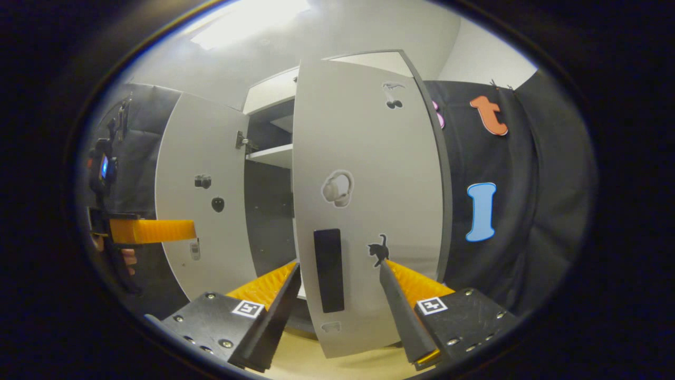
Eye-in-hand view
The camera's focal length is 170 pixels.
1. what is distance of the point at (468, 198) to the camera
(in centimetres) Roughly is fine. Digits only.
59
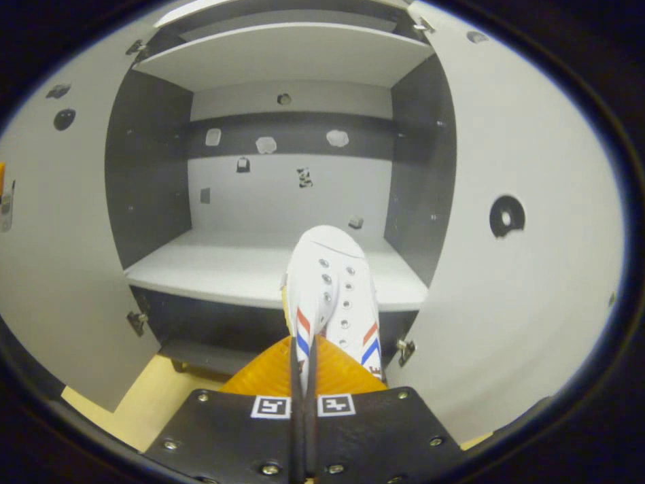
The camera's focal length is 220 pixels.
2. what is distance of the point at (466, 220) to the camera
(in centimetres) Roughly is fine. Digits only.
20
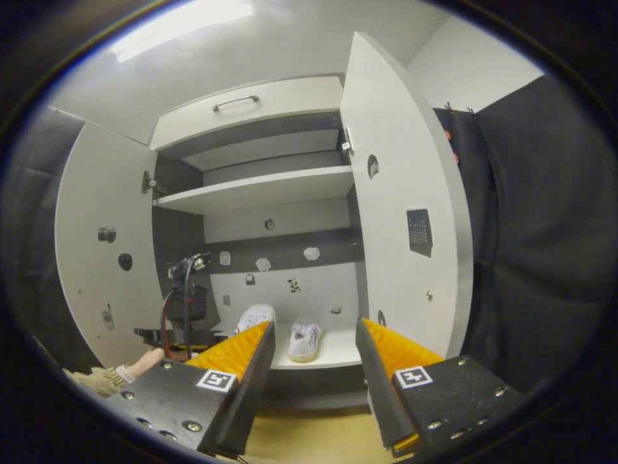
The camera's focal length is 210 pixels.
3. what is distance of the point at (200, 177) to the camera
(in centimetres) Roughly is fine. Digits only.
64
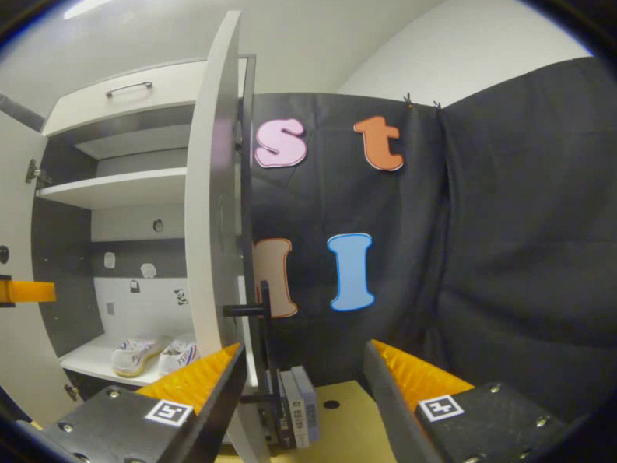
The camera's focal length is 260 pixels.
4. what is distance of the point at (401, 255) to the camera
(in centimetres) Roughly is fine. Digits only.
82
